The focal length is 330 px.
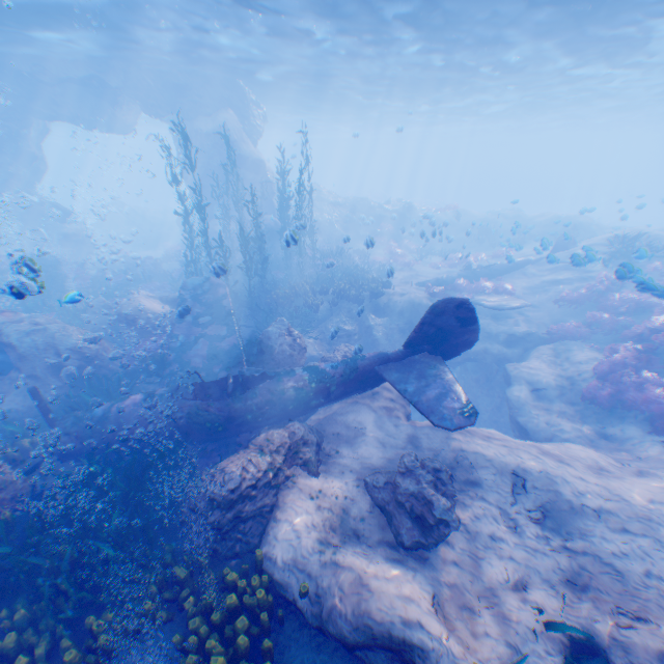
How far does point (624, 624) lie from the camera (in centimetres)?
457

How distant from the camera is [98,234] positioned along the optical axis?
118 feet

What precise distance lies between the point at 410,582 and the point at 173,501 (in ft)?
16.0

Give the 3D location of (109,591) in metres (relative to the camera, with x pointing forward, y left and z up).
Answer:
(5.51, 3.69, -4.31)

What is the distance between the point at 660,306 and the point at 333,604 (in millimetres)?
17743

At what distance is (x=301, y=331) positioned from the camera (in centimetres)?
1479

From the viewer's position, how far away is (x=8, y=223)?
945 inches

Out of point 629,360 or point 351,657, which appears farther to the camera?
point 629,360

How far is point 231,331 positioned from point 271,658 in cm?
867

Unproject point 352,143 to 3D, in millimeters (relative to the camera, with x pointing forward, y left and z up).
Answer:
(74750, -4555, 42397)

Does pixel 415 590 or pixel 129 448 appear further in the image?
pixel 129 448

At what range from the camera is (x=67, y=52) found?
18953mm

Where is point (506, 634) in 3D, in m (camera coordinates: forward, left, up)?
(4.59, -2.42, -4.18)

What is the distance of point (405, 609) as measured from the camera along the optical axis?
4457 mm

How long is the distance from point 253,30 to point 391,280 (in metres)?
15.1

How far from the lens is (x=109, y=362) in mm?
11328

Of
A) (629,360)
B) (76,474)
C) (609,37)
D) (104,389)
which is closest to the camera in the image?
(76,474)

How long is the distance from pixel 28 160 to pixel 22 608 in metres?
30.8

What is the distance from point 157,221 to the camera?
4025 cm

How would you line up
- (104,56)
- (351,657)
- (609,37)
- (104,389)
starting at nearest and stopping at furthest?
(351,657)
(104,389)
(609,37)
(104,56)

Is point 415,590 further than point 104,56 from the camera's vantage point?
No

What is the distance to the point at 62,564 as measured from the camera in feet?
17.0

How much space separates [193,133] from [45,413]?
2275 centimetres
